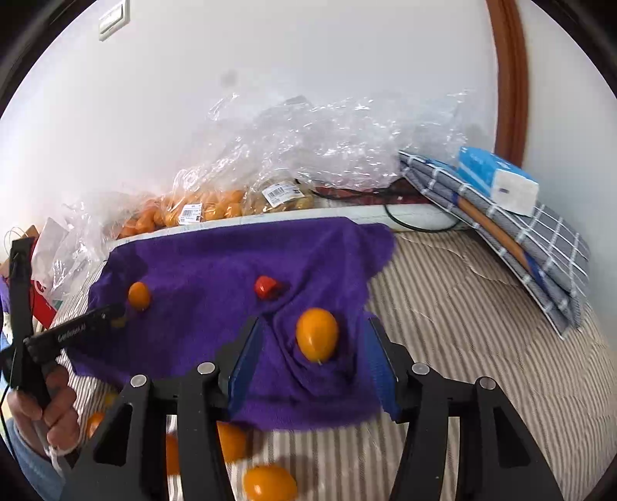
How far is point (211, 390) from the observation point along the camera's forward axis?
0.067 m

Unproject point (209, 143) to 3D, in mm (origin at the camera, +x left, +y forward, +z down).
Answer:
(189, 365, -218)

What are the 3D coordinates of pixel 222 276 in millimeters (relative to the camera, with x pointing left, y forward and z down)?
(105, 261, 17)

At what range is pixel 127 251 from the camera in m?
0.277

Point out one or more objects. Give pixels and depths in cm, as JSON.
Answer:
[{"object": "orange fruit", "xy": [316, 334], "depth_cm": 16.5}, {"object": "blue box", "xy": [497, 180], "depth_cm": 22.8}, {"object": "striped bedding", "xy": [481, 328], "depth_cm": 17.7}, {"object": "small red fruit", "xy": [266, 287], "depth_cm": 21.7}]

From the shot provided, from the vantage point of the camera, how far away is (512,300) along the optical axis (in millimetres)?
189

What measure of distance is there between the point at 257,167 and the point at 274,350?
293 millimetres

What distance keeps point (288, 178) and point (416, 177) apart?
0.186 m

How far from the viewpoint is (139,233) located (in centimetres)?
35.2

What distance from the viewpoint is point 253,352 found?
94mm

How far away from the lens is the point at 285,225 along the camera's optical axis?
27.1 centimetres

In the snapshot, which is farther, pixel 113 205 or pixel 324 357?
pixel 113 205

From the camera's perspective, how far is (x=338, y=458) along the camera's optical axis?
0.398 feet

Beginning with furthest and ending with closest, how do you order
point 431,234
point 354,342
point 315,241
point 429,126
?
point 429,126 > point 431,234 > point 315,241 > point 354,342

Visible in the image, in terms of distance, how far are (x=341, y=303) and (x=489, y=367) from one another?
149 millimetres

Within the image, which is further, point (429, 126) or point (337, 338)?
point (429, 126)

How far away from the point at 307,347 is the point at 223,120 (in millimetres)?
396

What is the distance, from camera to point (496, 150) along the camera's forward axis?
372mm
